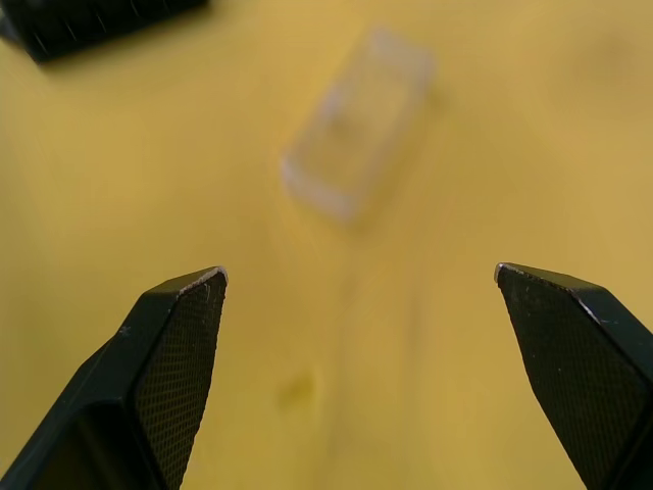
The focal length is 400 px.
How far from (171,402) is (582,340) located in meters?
0.072

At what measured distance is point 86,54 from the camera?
0.652 feet

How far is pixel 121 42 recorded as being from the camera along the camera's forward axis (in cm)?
20.0

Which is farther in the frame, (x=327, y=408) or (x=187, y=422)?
(x=327, y=408)

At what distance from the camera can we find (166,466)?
6.5cm

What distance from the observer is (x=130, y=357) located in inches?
2.38

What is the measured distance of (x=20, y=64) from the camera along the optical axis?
0.656 ft

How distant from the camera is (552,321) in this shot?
7.9cm

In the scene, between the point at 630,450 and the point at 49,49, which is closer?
the point at 630,450

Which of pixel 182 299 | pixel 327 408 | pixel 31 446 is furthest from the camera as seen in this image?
pixel 327 408

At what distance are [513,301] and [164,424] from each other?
3.17 inches

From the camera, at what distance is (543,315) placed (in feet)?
0.270

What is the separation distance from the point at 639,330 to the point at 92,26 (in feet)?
0.777

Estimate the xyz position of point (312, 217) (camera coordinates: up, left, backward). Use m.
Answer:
(0.014, 0.006, -0.185)

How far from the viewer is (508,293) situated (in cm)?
10.0

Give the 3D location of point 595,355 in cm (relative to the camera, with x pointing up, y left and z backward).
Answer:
(-1.8, -4.5, -6.6)

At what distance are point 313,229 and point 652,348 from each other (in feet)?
0.448

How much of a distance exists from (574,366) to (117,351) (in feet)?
0.257

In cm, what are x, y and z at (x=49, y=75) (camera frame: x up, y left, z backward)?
(8.8, 14.0, -19.9)

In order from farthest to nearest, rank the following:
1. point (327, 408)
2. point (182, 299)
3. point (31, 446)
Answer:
1. point (327, 408)
2. point (182, 299)
3. point (31, 446)

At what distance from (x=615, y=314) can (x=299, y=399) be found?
0.120 meters

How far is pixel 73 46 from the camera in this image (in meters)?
0.190

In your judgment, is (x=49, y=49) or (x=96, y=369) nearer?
(x=96, y=369)
